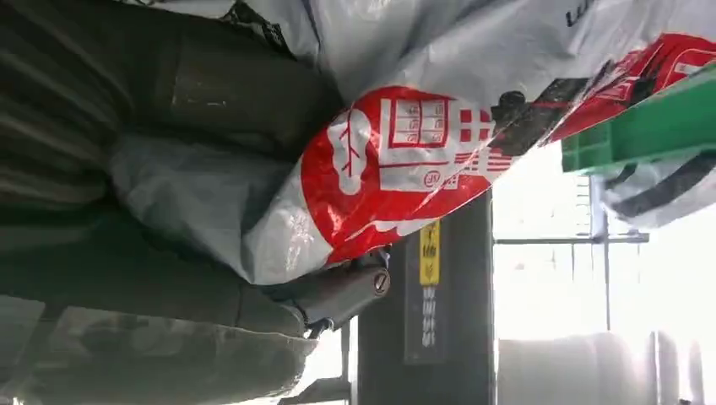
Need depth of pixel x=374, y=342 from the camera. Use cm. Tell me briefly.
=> Looks like 34.0 centimeters.
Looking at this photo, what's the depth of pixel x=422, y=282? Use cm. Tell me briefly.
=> I'd say 33.9 centimeters.
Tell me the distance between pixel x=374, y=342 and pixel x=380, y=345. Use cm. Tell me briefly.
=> roughly 0.6 centimeters
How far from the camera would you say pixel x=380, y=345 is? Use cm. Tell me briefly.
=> 34.0 centimeters.
